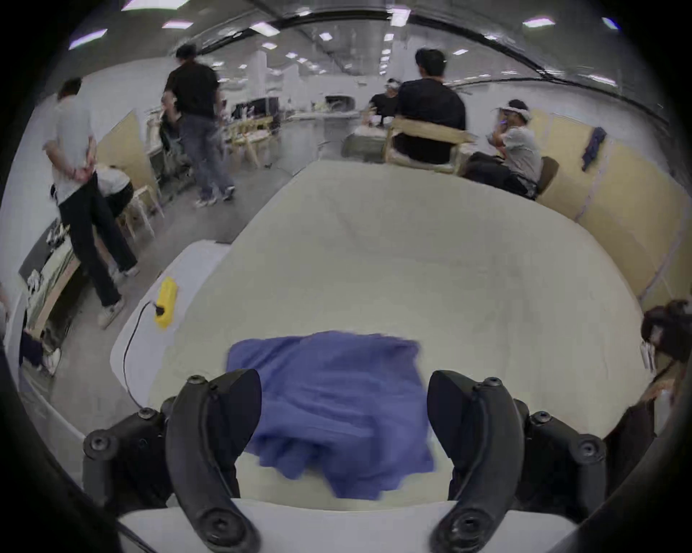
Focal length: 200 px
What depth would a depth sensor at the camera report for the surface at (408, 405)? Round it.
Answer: 21 cm
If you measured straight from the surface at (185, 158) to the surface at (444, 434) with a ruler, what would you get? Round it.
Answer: 322 cm
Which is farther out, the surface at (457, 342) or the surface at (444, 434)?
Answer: the surface at (457, 342)
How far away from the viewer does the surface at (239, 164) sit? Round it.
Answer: 253 cm
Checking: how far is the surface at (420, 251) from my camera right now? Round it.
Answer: 44 cm
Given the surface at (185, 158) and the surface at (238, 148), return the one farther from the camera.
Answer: the surface at (238, 148)
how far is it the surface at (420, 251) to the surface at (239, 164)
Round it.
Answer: 321 cm
